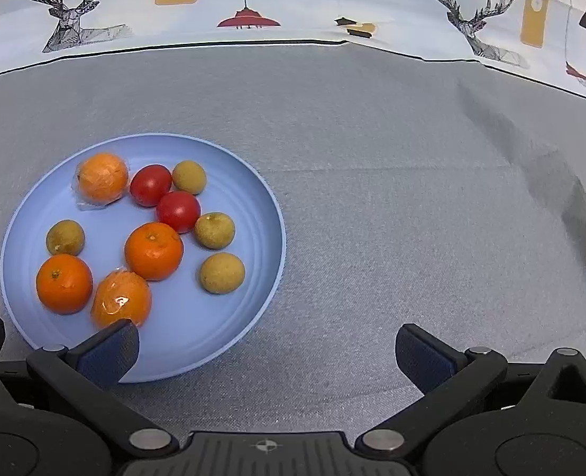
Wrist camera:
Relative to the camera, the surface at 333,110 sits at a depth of 14.8 in.
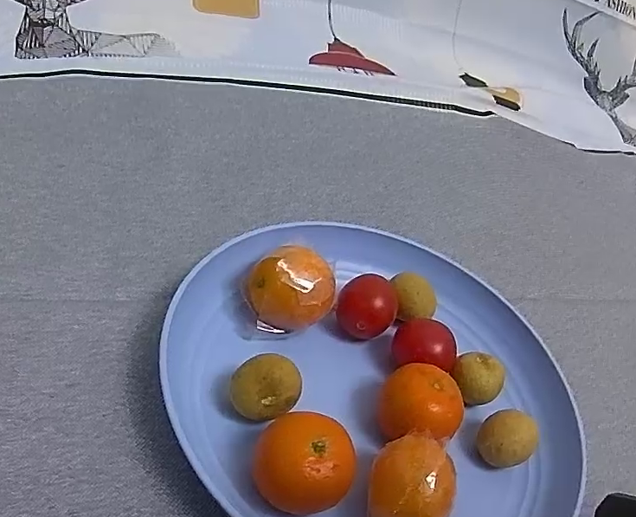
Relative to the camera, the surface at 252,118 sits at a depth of 17.1 in.
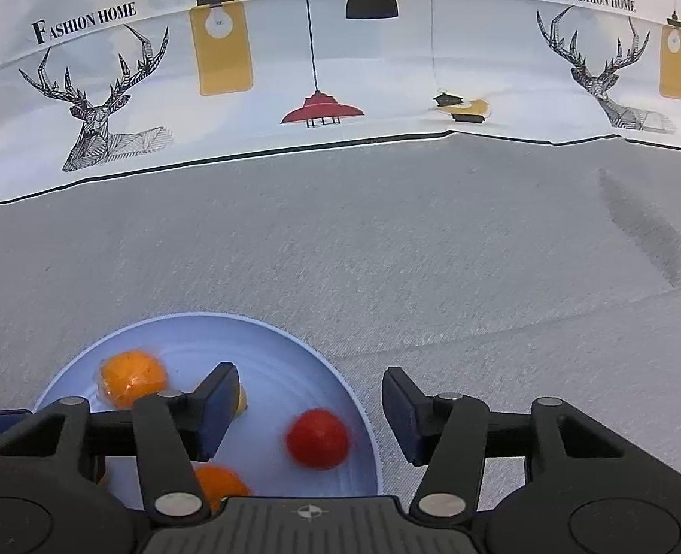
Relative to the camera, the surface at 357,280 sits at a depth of 11.7 in.
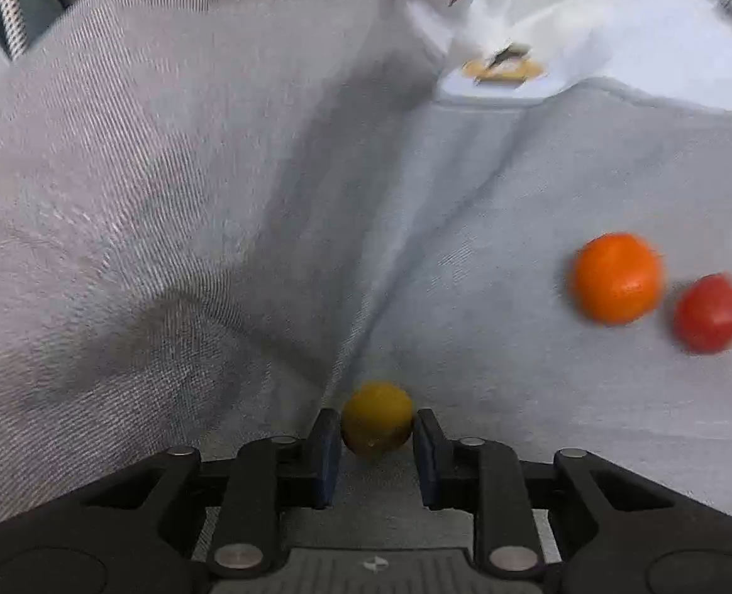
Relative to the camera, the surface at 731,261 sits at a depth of 6.8 in.
